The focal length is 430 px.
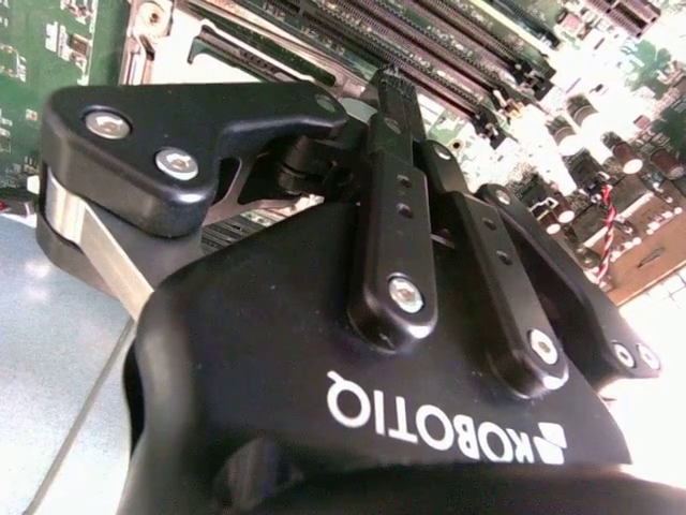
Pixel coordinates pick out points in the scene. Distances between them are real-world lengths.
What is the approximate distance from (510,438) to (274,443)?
0.04 meters

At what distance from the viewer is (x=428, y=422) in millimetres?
68

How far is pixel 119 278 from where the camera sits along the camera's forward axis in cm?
8.1

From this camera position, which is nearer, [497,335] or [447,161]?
[497,335]

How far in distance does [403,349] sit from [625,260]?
13.6 centimetres

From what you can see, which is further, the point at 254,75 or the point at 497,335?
the point at 254,75

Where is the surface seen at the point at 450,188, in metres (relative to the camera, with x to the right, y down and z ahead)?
(0.032, -0.018, 0.123)

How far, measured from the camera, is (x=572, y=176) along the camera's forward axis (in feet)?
0.53

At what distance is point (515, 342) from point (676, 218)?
0.12 meters

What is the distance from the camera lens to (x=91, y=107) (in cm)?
8.3

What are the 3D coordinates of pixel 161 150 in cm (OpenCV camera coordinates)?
(-3.5, -2.0, 8.2)

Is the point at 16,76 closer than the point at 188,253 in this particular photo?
No

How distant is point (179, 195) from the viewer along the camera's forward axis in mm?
78

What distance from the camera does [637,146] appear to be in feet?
0.50

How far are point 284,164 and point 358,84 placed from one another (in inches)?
1.73

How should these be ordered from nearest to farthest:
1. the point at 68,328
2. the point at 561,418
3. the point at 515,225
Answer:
the point at 561,418 → the point at 515,225 → the point at 68,328

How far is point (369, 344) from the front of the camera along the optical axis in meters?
0.07

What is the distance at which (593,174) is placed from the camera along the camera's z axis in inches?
6.16

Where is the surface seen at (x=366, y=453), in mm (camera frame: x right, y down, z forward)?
(3, 29, 60)

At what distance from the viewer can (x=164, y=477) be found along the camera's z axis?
5.4 cm

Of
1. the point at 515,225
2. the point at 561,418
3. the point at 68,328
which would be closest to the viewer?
the point at 561,418

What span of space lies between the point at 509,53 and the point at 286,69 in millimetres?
73

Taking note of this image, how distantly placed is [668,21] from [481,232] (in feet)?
0.33
